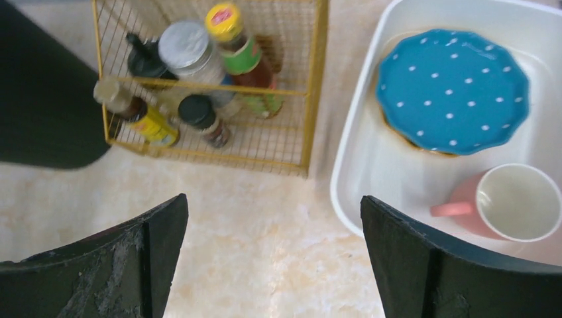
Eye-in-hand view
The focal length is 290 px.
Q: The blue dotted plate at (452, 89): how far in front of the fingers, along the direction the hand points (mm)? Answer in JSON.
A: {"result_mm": 258}
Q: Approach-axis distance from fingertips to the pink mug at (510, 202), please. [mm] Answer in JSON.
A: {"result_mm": 113}
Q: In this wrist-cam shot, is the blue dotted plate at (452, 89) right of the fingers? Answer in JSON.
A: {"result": true}
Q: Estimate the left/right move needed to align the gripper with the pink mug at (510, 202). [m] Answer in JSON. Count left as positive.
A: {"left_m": -0.298}
